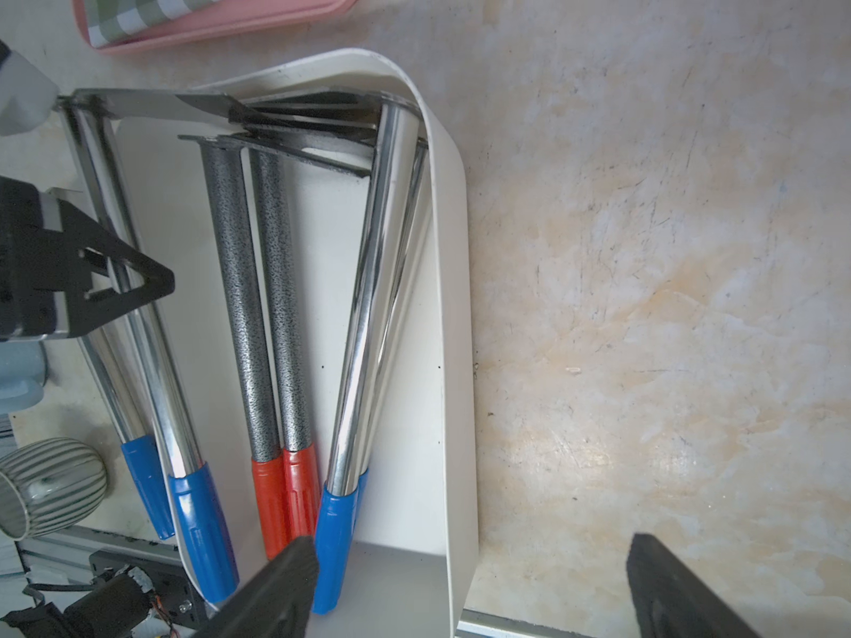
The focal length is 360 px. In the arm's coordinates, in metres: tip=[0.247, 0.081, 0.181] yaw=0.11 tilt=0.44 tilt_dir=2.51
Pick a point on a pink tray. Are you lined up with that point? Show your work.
Pink tray: pixel (202, 28)
Where the gripper would land: (557, 369)
Gap right in the image ≈ -0.295 m
Gap up in the image ≈ 0.246 m
Image right, in the arm's axes = (cos(yaw), sin(yaw)) = (cos(0.11), sin(0.11)) = (0.994, 0.110)
Image up, in the arm's axes = (-sin(yaw), cos(yaw)) = (-0.110, 0.994)
Move = gap right × image right + gap up × image up = -0.295 × (0.994, 0.110) + 0.246 × (-0.110, 0.994) = (-0.320, 0.212) m
Target = tip + move = (0.247, 0.081) + (-0.320, 0.212) = (-0.073, 0.293) m
Length of the move = √((-0.320)² + 0.212²) = 0.384 m
Lined up (within 0.02 m)? 0.384 ≥ 0.02, so no
